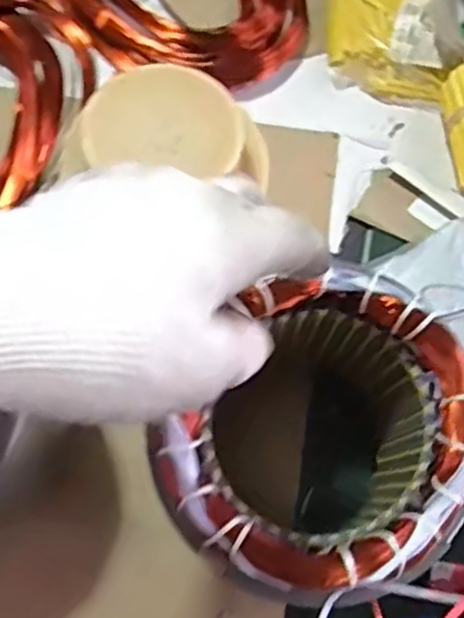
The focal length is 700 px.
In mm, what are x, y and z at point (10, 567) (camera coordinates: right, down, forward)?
(-135, 158, 427)

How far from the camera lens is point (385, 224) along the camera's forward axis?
0.486m

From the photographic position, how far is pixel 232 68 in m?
0.526

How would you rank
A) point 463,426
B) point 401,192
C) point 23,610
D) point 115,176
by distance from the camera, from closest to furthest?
point 115,176 < point 463,426 < point 23,610 < point 401,192

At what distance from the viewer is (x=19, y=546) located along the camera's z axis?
0.430m

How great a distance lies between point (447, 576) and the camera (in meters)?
0.414

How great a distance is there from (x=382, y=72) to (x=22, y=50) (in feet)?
0.873

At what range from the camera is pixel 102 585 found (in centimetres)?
42.5

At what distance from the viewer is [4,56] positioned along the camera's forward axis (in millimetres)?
537

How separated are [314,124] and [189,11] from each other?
5.38 inches

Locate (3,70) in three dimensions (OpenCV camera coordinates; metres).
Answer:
(-0.170, -0.178, 0.532)

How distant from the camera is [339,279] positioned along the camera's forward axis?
1.012 ft

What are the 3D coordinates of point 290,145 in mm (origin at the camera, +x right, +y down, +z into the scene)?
(43, -121, 516)

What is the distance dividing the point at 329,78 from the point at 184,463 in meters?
0.346

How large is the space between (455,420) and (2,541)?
287mm

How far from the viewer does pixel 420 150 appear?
503 millimetres

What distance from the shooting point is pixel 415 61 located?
0.508 m

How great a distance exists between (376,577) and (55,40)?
0.448 m

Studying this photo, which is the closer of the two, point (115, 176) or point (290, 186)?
point (115, 176)

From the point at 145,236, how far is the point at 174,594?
307 mm

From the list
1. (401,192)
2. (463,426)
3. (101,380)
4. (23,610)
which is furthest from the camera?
(401,192)

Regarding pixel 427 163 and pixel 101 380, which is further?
pixel 427 163

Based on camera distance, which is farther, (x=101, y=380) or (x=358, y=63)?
(x=358, y=63)
